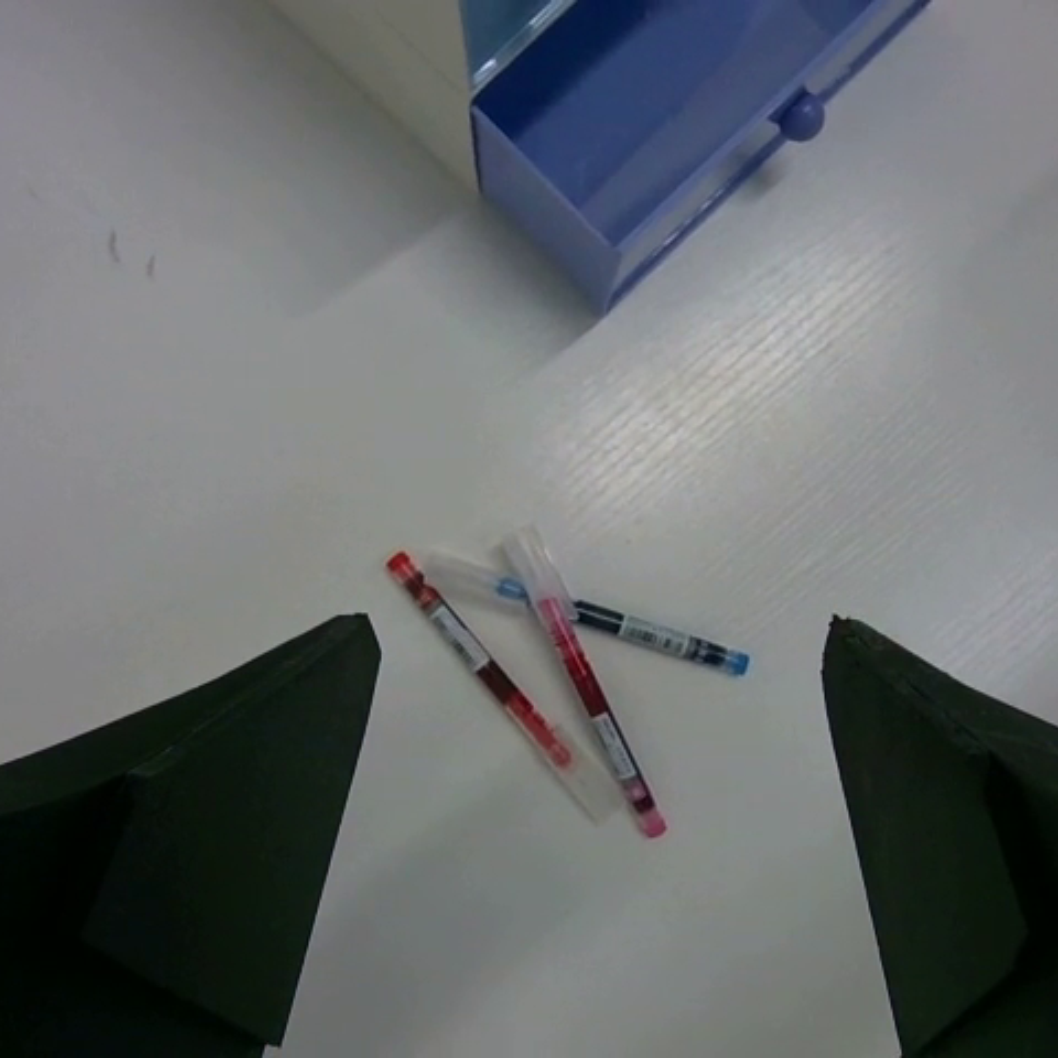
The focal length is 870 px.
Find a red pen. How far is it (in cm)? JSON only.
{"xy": [536, 571], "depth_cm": 35.2}
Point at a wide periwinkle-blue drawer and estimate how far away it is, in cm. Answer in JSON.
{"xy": [638, 111], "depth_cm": 38.3}
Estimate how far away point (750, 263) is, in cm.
38.7
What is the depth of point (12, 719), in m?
0.340
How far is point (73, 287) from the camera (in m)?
0.352
